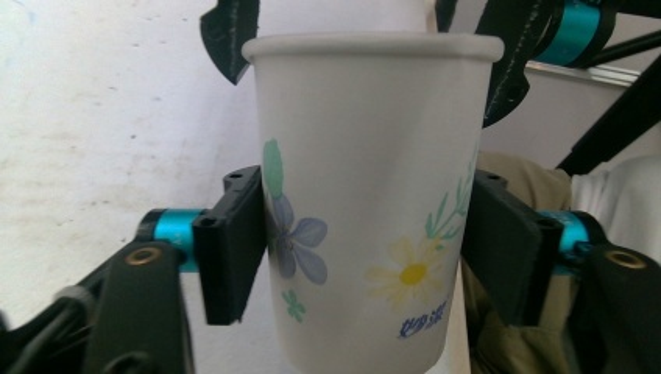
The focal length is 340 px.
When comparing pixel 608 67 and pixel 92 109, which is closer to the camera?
pixel 92 109

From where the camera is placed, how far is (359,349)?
0.250 feet

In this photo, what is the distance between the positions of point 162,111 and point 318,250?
201 millimetres

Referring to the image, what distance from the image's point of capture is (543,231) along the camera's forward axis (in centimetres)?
6.4

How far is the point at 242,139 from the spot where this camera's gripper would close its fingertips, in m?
0.13

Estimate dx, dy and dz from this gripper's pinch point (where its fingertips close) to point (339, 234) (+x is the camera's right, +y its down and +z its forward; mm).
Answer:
(-8, 2, -44)

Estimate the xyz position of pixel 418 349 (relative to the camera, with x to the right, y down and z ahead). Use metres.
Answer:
(0.021, 0.039, 0.080)

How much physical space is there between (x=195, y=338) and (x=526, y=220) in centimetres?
16.3

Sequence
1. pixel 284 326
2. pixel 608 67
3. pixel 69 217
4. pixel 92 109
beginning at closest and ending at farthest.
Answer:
pixel 284 326, pixel 69 217, pixel 92 109, pixel 608 67

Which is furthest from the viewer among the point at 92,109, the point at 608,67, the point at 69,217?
the point at 608,67

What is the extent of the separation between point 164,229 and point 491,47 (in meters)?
0.07

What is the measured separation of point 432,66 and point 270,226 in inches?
2.03

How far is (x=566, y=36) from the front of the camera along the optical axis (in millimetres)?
80

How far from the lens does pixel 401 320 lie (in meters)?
0.07

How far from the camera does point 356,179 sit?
0.214ft

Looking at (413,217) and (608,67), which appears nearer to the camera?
(413,217)

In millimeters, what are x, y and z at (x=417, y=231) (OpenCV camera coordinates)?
(18, 9, 69)

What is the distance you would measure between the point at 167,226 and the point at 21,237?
6.98 inches

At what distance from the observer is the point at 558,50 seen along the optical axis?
8.2 centimetres

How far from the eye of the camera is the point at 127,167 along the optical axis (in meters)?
0.21

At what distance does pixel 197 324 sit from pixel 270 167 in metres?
0.13

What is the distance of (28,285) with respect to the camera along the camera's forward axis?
17.5 centimetres

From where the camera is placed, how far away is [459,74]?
0.199 feet

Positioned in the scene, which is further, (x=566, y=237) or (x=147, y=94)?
(x=147, y=94)

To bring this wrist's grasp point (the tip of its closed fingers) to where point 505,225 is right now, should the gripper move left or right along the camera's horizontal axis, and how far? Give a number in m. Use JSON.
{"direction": "right", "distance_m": 0.029}

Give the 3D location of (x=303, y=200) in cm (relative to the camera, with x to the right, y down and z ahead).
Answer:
(-0.6, 0.3, 7.1)

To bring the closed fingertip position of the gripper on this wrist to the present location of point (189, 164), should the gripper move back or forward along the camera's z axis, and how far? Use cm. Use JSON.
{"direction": "forward", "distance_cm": 9.9}
